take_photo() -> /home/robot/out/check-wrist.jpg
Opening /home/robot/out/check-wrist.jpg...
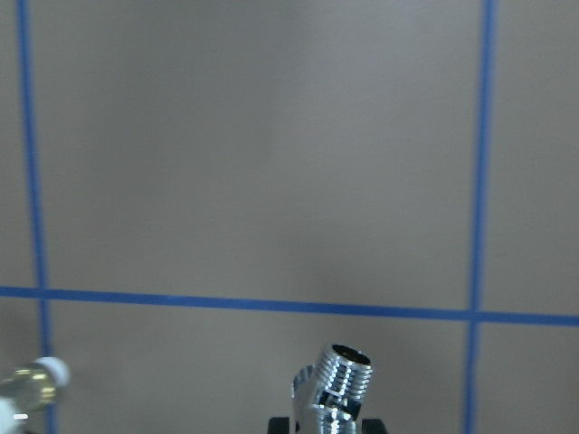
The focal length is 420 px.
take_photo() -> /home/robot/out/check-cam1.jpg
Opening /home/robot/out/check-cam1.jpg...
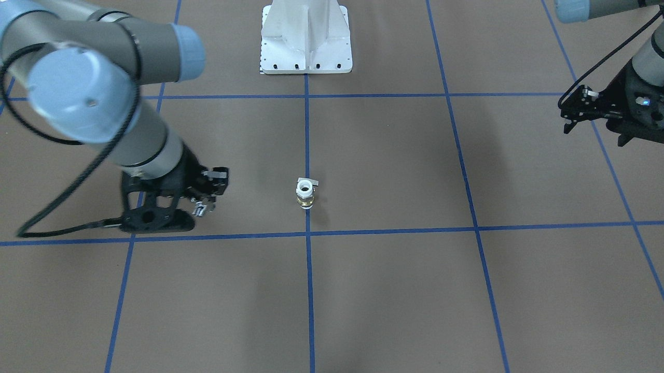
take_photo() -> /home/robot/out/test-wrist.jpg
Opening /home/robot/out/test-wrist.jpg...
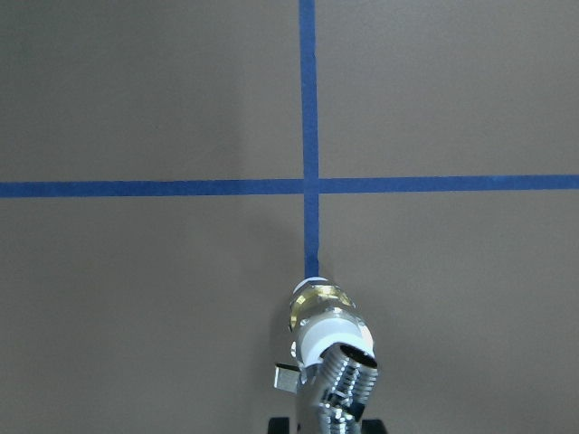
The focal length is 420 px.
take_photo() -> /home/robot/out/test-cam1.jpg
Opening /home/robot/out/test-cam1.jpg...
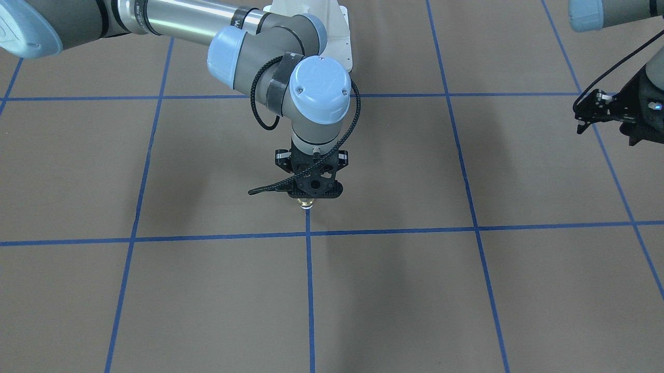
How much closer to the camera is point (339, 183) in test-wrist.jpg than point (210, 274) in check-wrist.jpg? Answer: 103 mm.
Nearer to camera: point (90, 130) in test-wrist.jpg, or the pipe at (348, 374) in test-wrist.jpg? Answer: The pipe at (348, 374) in test-wrist.jpg.
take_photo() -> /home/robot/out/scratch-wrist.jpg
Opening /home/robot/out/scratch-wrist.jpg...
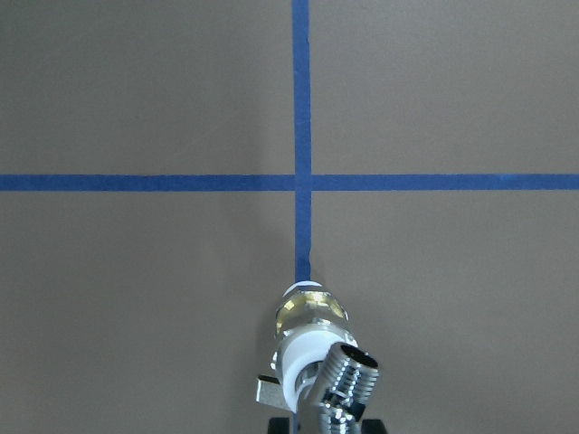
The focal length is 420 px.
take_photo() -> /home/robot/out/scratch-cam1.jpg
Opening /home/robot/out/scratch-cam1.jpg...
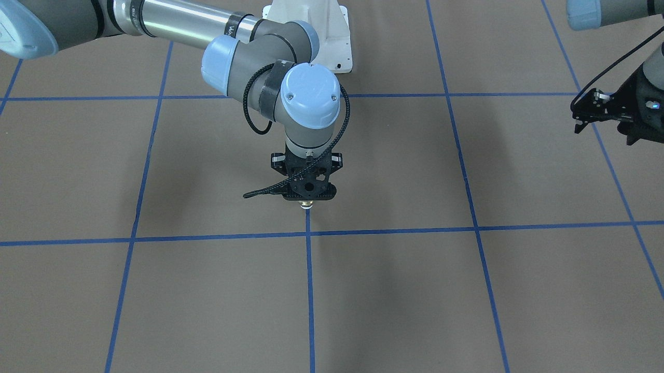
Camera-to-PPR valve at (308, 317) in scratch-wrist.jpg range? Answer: 207 mm.
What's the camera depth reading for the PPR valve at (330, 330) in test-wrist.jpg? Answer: 195 mm.
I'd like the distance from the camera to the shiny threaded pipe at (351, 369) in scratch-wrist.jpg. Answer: 140 mm.
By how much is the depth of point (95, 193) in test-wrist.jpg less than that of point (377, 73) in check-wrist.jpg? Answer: 81 mm.
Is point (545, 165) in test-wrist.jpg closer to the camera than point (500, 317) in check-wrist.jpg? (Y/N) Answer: Y.
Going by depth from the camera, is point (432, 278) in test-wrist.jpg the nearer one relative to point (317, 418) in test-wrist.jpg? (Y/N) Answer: N.
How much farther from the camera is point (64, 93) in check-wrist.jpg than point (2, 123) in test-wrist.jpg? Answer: 108 mm.
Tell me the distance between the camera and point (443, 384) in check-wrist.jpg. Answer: 372 mm.
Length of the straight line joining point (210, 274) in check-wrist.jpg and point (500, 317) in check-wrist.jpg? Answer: 258 mm.
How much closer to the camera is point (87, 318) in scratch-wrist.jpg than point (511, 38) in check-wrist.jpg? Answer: 80 mm.
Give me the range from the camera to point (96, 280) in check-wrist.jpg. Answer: 384 mm.
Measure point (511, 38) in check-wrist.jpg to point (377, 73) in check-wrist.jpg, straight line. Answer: 111 mm.
